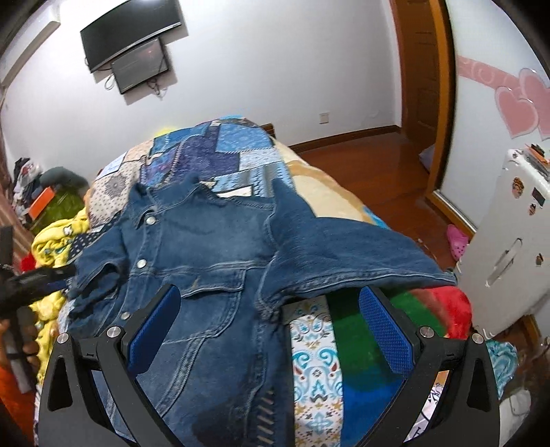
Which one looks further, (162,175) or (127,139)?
(127,139)

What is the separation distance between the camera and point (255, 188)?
424 mm

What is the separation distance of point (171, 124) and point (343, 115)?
1.405 m

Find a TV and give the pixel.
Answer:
[130, 31]

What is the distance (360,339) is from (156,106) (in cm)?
166.4

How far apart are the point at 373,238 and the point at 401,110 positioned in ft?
6.609

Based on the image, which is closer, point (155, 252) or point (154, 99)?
point (155, 252)

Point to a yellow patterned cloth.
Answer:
(51, 240)

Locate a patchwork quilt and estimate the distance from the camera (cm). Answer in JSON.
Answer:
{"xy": [233, 144], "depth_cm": 69.0}

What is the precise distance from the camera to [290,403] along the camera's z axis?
0.138 meters

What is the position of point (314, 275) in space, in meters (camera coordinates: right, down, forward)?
(0.039, 0.041, 0.175)

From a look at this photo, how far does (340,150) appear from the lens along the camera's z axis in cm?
162.4

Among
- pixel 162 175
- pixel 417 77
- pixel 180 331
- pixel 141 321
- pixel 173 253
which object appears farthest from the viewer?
pixel 417 77

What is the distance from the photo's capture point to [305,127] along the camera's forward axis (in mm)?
1598

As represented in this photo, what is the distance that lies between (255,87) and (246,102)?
13.5 cm

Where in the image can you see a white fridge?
[508,248]

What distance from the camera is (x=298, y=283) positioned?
0.581ft

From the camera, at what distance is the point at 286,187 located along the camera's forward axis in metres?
0.283

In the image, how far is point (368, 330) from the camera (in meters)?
0.184

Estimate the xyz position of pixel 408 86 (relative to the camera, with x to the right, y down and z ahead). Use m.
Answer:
(1.235, -1.235, 1.250)

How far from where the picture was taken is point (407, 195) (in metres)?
1.103

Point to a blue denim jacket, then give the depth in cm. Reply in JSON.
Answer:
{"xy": [193, 248], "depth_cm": 32.7}
